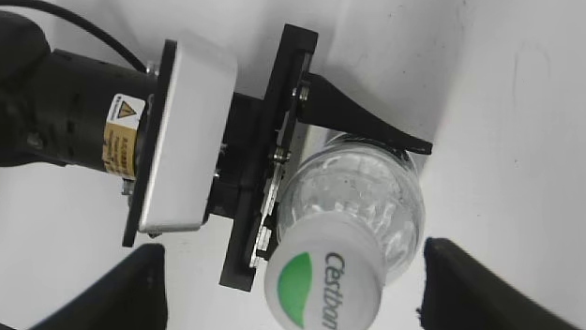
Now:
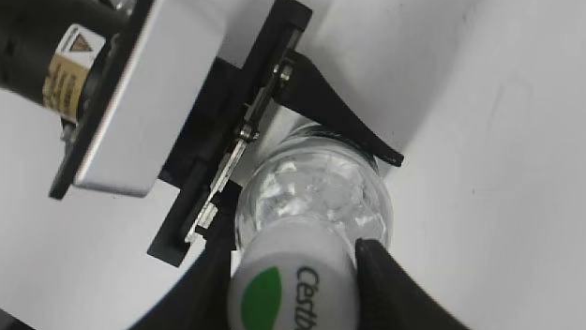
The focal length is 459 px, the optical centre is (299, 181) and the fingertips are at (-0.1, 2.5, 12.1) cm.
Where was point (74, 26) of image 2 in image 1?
[118, 96]
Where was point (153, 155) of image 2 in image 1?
[198, 190]
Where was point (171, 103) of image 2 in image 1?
[202, 142]
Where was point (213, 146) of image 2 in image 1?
[251, 173]
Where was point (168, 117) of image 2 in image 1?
[202, 154]
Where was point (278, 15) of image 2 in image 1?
[288, 44]
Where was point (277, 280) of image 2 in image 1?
[308, 265]
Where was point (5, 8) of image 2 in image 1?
[60, 96]
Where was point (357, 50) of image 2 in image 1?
[369, 57]
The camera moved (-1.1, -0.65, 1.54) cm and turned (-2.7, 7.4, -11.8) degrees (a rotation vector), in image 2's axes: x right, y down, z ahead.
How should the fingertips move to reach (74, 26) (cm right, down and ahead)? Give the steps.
Same point in image 1: (118, 96)
Lens distortion: small
Corrected for the turn = (118, 96) rotated by (2.7, -7.4, 11.8) degrees = (69, 23)
Shift in x = 69 − 74 = -5 px, too small to triangulate
Depth ≈ 19.7 cm
Right of the camera = (x − centre x) × depth ÷ focal length = (74 − 299) × 19.7 ÷ 459 = -9.7 cm
Down from the camera = (y − centre y) × depth ÷ focal length = (26 − 181) × 19.7 ÷ 459 = -6.7 cm
Offset = (right, down, depth) − fingertips = (-9.7, -6.7, 19.7) − (-0.1, 2.5, 12.1) = (-9.6, -9.2, 7.6) cm
Is that point where the fingertips would close? no
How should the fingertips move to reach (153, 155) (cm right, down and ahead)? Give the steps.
Same point in image 1: (198, 190)
Lens distortion: small
Corrected for the turn = (198, 190) rotated by (2.7, -7.4, 11.8) degrees = (136, 140)
Shift in x = 136 − 153 = -17 px
Pixels from centre = 136 − 299 = -163 px
Depth = (focal length × move right − pixels from centre × move ahead) ÷ shift = (459 × (-1.1) − (-163) × 1.54) ÷ (-17) = (-504.9 − (-251.02)) ÷ (-17) = -253.88 ÷ (-17) = 14.9 cm
Right of the camera = (x − centre x) × depth ÷ focal length = (153 − 299) × 14.9 ÷ 459 = -4.7 cm
Down from the camera = (y − centre y) × depth ÷ focal length = (155 − 181) × 14.9 ÷ 459 = -0.8 cm
Offset = (right, down, depth) − fingertips = (-4.7, -0.8, 14.9) − (-0.1, 2.5, 12.1) = (-4.6, -3.3, 2.8) cm
Is that point where the fingertips would close? no
